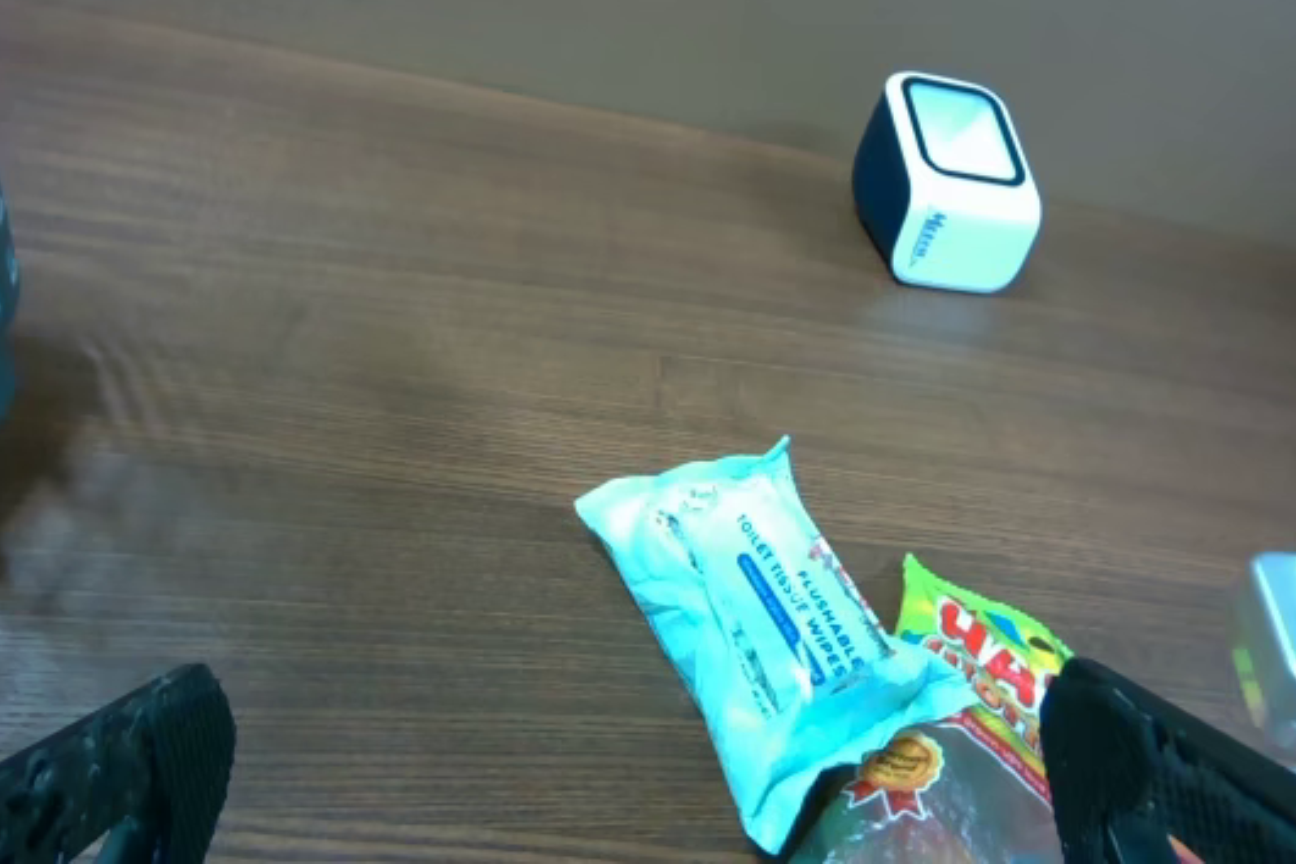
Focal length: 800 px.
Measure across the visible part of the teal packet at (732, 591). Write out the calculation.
Physical size ≈ 11.3 cm
Edges: (647, 476), (860, 761)
Apparent size = √((860 − 647)² + (761 − 476)²) = 356 px
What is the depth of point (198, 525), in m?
0.263
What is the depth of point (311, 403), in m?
0.313
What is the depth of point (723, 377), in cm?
38.3
